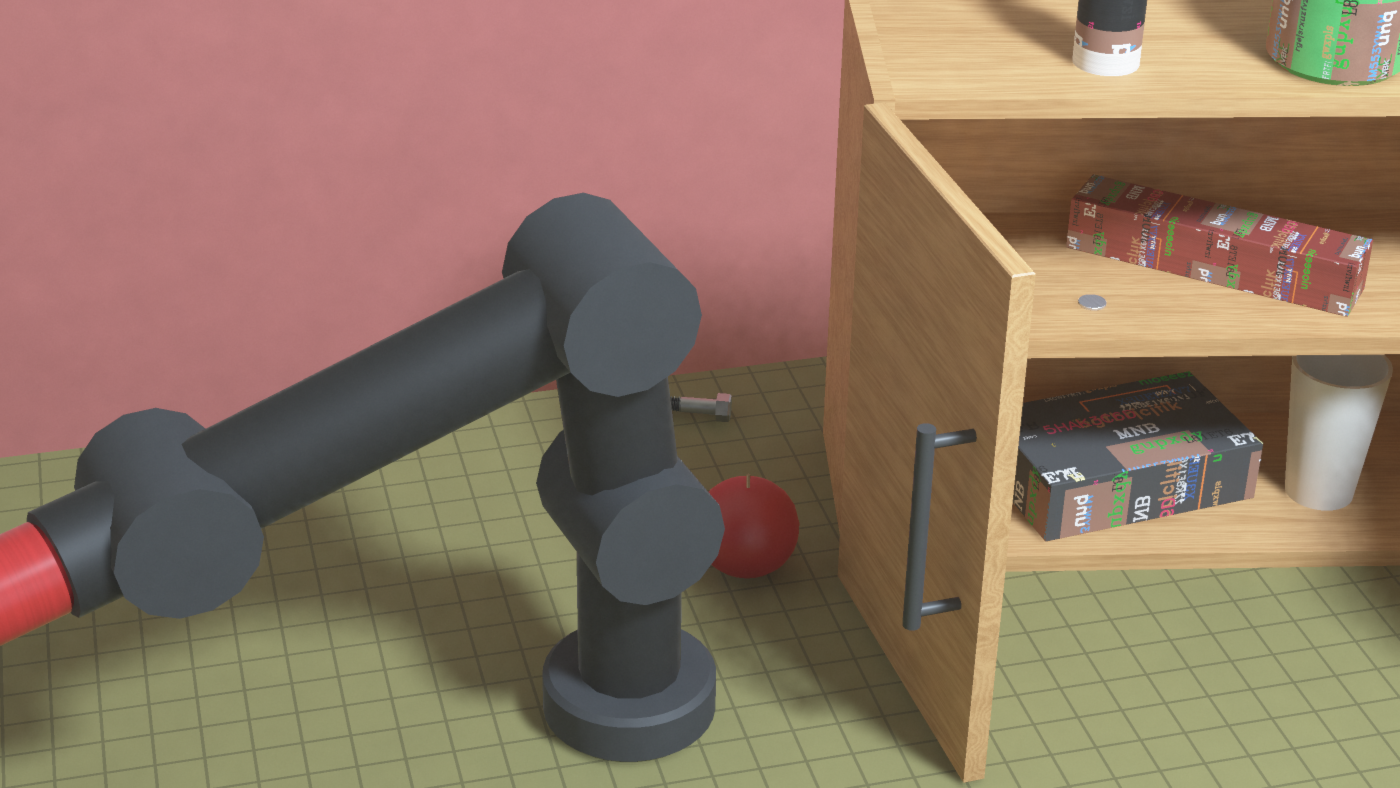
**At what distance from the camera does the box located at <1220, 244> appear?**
1.6 m

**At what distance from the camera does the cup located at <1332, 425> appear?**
1.7 m

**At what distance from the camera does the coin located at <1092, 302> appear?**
1.6 m

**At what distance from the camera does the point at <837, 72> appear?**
2.2 m

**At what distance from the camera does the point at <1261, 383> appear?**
1.8 m

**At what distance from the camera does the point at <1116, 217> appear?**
1.7 m

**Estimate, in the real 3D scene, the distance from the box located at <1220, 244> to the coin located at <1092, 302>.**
0.1 m

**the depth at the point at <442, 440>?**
1.8 m

